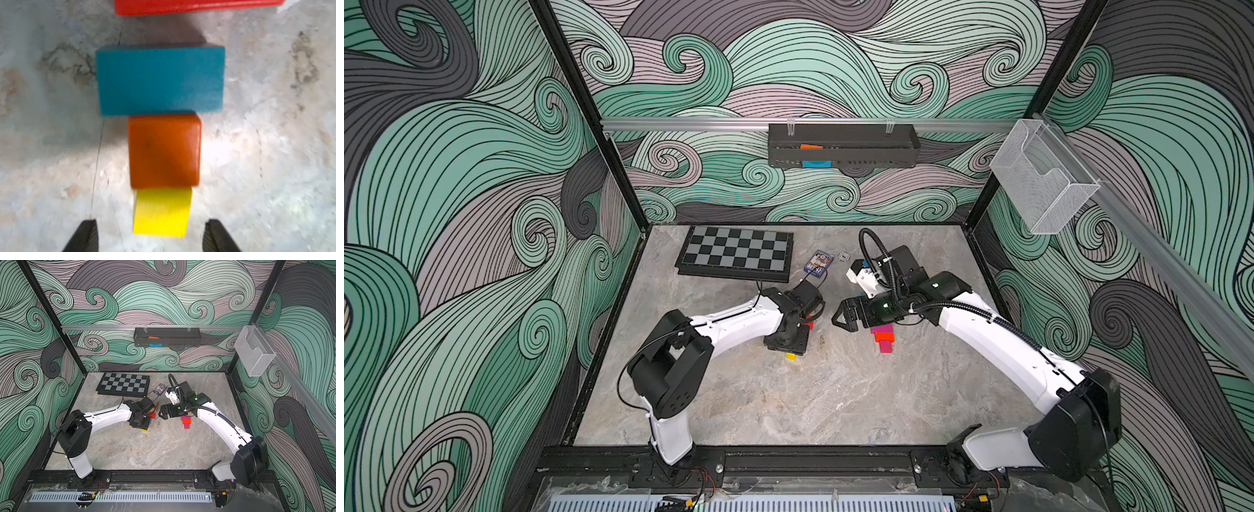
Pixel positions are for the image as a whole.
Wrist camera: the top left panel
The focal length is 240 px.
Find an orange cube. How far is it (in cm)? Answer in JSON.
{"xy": [164, 150], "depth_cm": 9.7}
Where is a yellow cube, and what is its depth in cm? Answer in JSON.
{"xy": [162, 213], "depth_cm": 10.7}
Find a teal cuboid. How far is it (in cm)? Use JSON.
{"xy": [160, 79], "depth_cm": 9.4}
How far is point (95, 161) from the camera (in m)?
0.127
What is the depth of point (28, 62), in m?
0.113
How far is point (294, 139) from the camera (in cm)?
12.8
